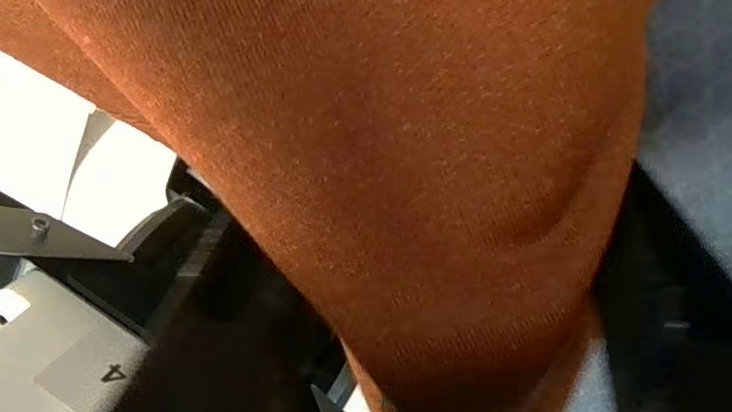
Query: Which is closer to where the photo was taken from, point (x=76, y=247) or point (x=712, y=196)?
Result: point (x=712, y=196)
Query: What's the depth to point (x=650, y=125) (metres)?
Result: 0.115
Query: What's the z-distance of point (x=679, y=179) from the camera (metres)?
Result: 0.119
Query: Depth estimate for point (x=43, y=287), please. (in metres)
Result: 0.338
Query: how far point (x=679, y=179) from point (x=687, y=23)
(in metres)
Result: 0.031
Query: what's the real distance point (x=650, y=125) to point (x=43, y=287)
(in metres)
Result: 0.320
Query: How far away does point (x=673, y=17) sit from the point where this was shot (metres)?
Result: 0.102
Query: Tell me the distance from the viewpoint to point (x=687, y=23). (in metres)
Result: 0.101
